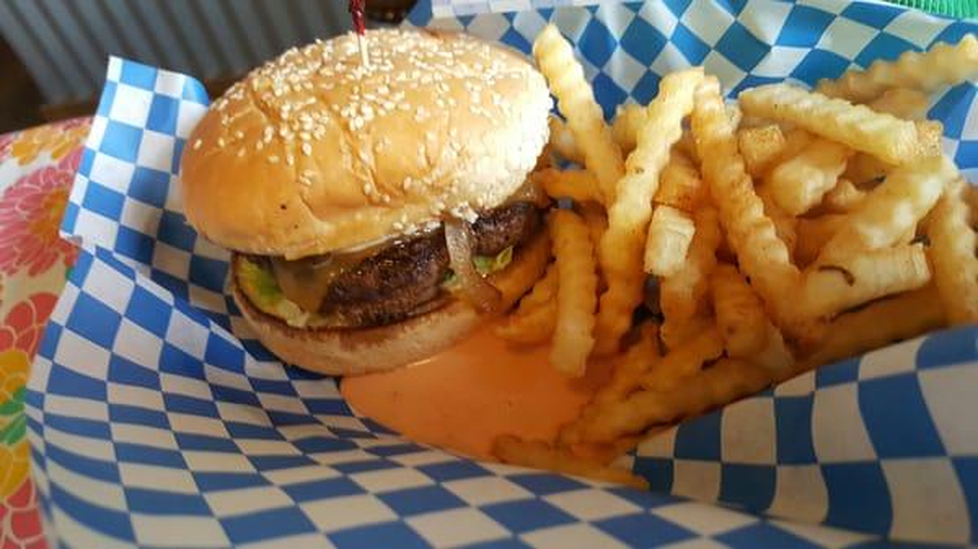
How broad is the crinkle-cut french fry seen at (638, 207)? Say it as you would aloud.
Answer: one centimetre
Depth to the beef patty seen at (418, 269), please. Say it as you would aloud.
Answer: thirty-seven centimetres
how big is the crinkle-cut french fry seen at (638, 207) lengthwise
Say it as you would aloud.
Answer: eight centimetres
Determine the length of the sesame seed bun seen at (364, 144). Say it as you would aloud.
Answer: eleven centimetres
